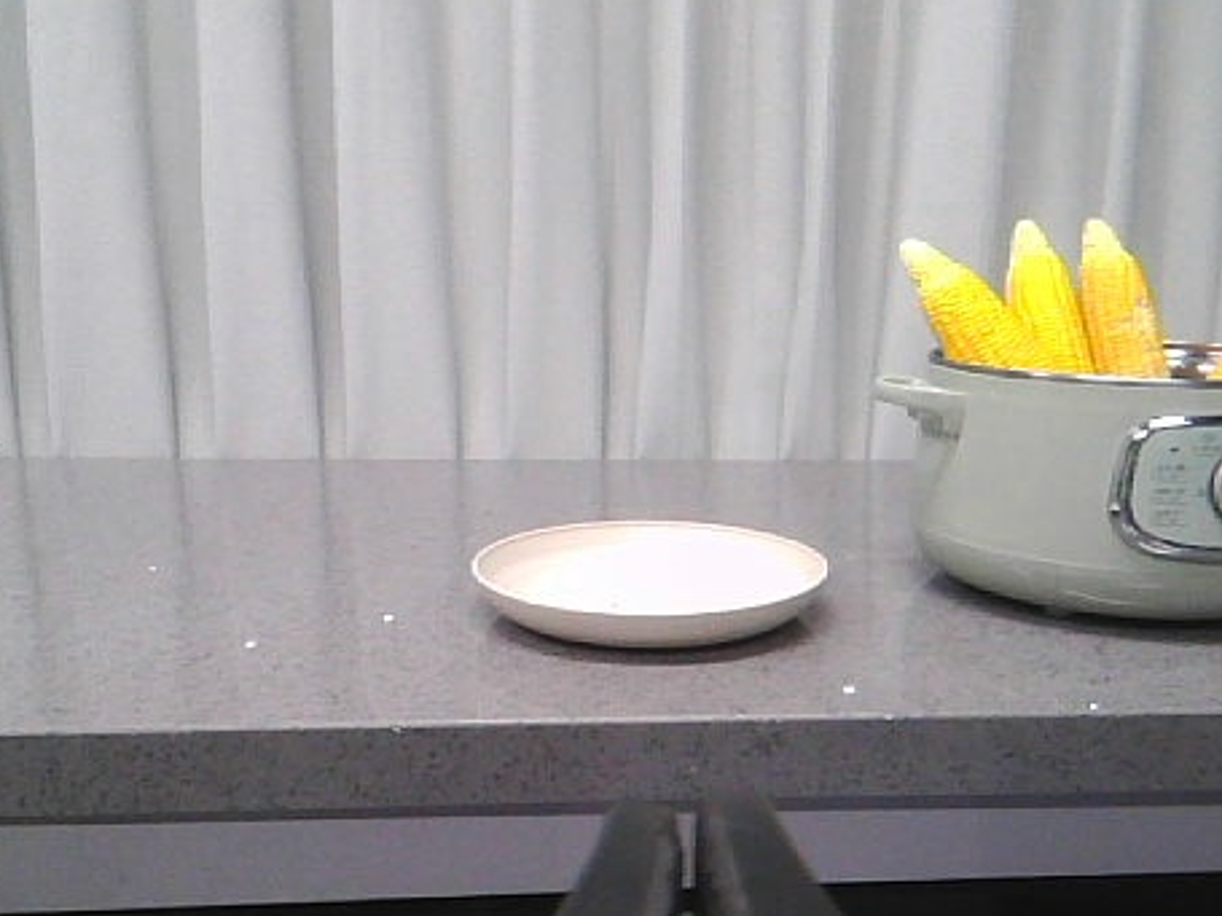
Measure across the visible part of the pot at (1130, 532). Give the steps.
True size ≈ 12.2 cm
Edges: (1130, 380), (1130, 616)
Size in pixels = 616 − 380 = 236 px
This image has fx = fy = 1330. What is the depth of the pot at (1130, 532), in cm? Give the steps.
Distance from the camera = focal length × true size / size in pixels = 1330 × 12.2 / 236 = 68.8 cm
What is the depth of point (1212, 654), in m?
0.673
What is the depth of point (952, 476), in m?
0.743
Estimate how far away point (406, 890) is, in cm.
59.5
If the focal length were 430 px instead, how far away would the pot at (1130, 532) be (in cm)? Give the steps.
Distance from the camera = focal length × true size / size in pixels = 430 × 12.2 / 236 = 22.2 cm
